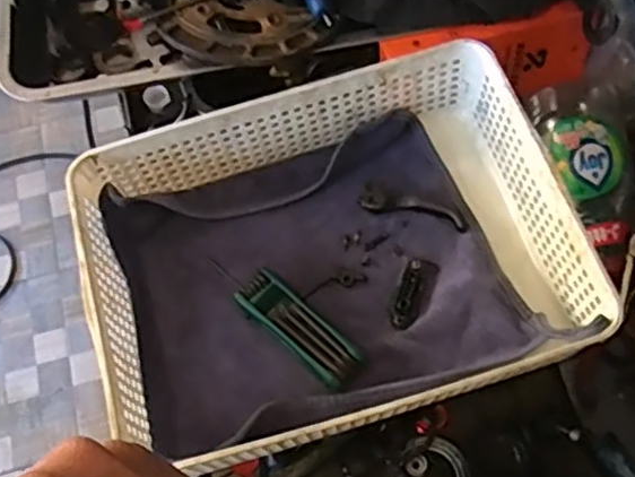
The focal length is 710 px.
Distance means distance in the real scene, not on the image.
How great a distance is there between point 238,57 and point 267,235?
141 mm

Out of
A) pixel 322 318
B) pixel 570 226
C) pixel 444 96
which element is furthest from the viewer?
pixel 444 96

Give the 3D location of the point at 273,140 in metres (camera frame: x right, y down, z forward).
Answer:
(-0.035, -0.079, 0.569)

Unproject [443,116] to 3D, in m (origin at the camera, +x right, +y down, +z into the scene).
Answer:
(0.105, -0.101, 0.592)

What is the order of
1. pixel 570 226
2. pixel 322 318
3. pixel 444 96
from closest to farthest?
pixel 570 226
pixel 322 318
pixel 444 96

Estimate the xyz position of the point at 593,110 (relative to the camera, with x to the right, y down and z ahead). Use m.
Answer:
(0.215, -0.100, 0.550)

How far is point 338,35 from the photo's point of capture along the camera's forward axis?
56.5cm

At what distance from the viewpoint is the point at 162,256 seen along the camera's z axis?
56.4 centimetres

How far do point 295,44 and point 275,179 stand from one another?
0.108 m

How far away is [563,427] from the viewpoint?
51.3cm

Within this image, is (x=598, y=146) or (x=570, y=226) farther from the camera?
(x=598, y=146)

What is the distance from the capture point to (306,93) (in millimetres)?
534

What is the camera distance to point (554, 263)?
51.4 cm

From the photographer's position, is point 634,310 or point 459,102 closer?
point 634,310

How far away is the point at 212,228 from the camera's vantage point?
573mm

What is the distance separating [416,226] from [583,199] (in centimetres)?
12.8

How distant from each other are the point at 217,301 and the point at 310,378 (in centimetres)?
9.6

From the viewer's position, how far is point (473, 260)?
1.745 feet

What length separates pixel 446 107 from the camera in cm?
59.2

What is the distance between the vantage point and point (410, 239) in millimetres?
558

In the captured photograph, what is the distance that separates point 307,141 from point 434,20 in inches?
5.43

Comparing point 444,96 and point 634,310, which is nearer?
point 634,310

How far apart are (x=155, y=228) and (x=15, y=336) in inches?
41.76
